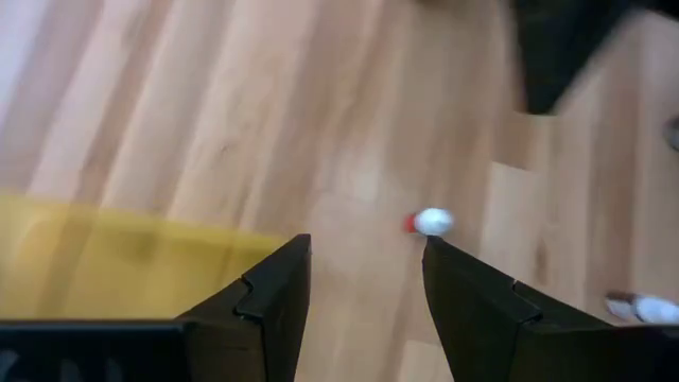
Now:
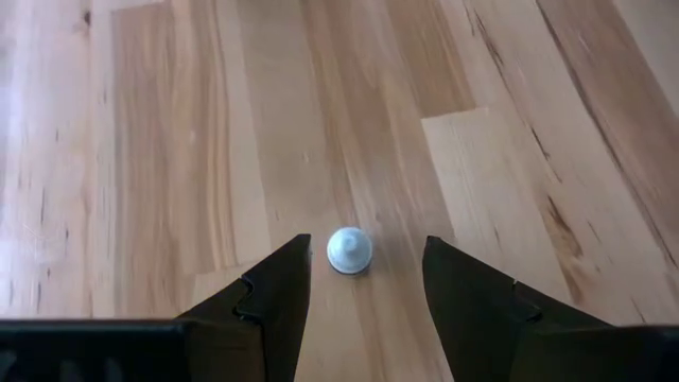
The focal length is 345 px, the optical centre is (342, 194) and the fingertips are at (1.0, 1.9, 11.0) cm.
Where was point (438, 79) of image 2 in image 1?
[514, 140]
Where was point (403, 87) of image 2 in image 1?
[491, 137]
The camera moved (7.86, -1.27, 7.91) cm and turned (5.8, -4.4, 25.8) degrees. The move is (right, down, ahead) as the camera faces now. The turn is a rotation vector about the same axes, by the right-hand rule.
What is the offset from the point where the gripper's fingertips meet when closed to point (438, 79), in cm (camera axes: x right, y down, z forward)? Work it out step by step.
Same point in image 1: (514, 140)
Lens distortion: small
Corrected for the turn = (514, 140) rotated by (-5.8, 4.4, -25.8) degrees = (509, 97)
Shift in x = 509 - 438 = 71 px
Pixels from centre = 509 - 342 = 167 px
Depth = (focal length · move right - pixels from centre · move ahead) / shift = (345 · 7.86 - 167 · 7.91) / 71 = (2711.7 - 1320.97) / 71 = 1390.73 / 71 = 19.6 cm
Right of the camera = (x - centre x) · depth / focal length = (438 - 342) · 19.6 / 345 = 5.5 cm
Down from the camera = (y - centre y) · depth / focal length = (79 - 194) · 19.6 / 345 = -6.5 cm
From the fingertips = (right, down, depth) - fingertips = (5.5, -6.5, 19.6) - (1.0, 1.9, 11.0) = (4.5, -8.4, 8.6) cm
Would the fingertips close on that exact spot? no
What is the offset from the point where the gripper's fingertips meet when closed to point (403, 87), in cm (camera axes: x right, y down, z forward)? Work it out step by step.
Same point in image 1: (491, 137)
Lens distortion: small
Corrected for the turn = (491, 137) rotated by (-5.8, 4.4, -25.8) degrees = (486, 105)
Shift in x = 486 - 403 = 83 px
Pixels from centre = 486 - 342 = 144 px
Depth = (focal length · move right - pixels from centre · move ahead) / shift = (345 · 7.86 - 144 · 7.91) / 83 = (2711.7 - 1139.04) / 83 = 1572.66 / 83 = 18.9 cm
Right of the camera = (x - centre x) · depth / focal length = (403 - 342) · 18.9 / 345 = 3.3 cm
Down from the camera = (y - centre y) · depth / focal length = (87 - 194) · 18.9 / 345 = -5.9 cm
From the fingertips = (right, down, depth) - fingertips = (3.3, -5.9, 18.9) - (1.0, 1.9, 11.0) = (2.3, -7.8, 7.9) cm
Would the fingertips close on that exact spot? no
